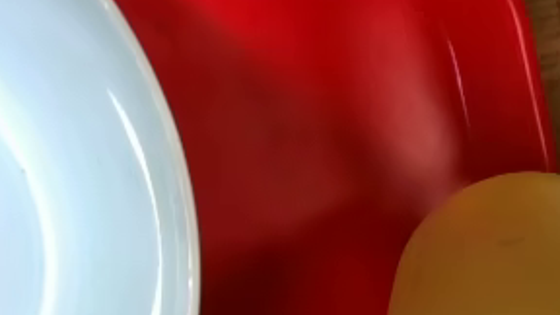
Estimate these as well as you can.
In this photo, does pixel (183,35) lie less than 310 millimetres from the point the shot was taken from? yes
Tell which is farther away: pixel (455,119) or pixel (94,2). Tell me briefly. Looking at pixel (455,119) and pixel (94,2), the one further back is pixel (455,119).
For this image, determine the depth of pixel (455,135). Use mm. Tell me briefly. The distance between the lens and pixel (455,135) is 158 millimetres.
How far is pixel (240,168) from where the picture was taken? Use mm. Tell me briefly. From the lens, pixel (240,168) is about 139 millimetres away.
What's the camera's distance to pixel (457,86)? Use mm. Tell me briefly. Pixel (457,86) is at a depth of 159 millimetres.
